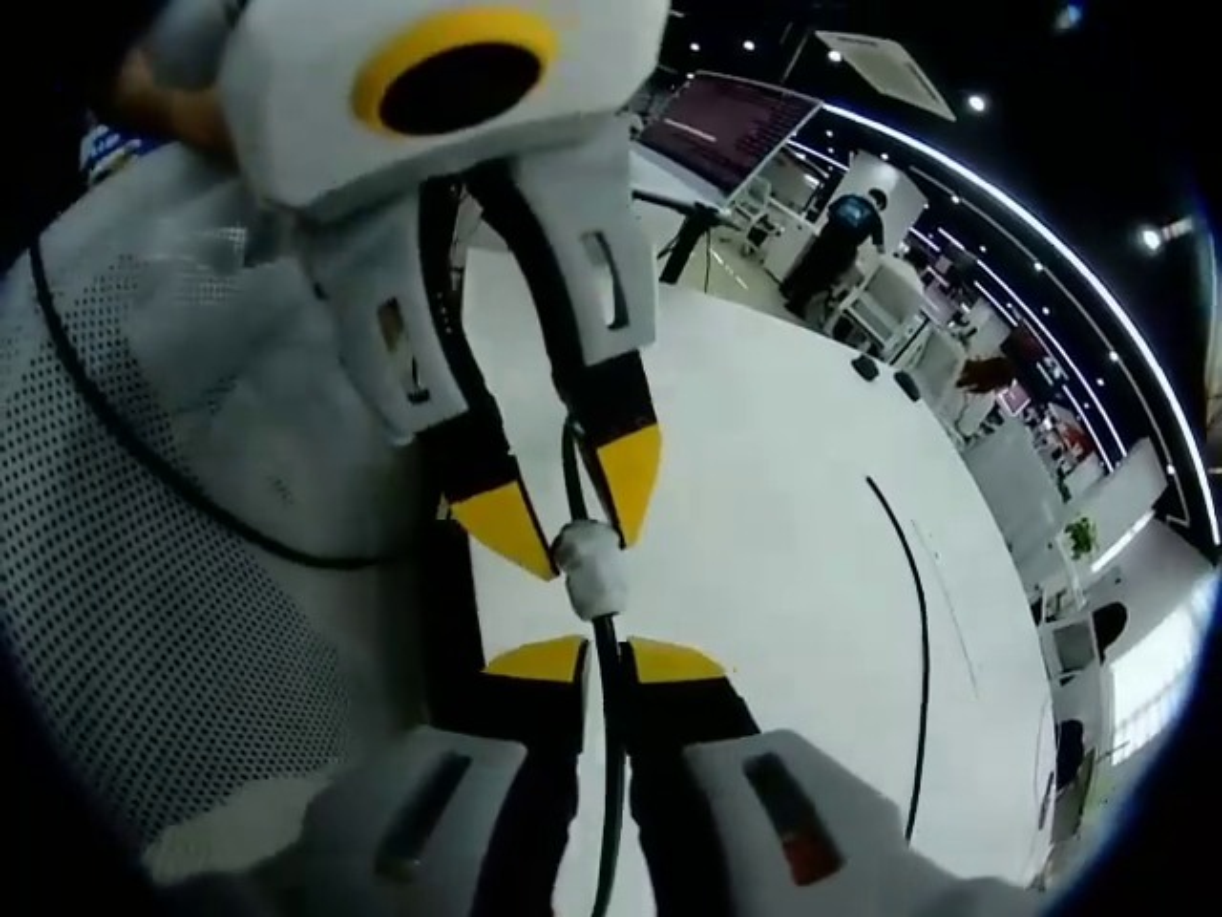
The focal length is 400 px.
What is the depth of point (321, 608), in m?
0.168
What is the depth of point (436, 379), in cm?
8.7
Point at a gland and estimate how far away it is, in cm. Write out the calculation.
Pixel: (587, 562)
Edges: (578, 519), (603, 615)
Span in the image = √((603 − 578)² + (615 − 519)²) = 99 px
Actual span ≈ 3.0 cm
Distance = focal length × actual span ÷ span in the image = 400 × 3.0 ÷ 99 = 12.1 cm
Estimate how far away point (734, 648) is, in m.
0.251
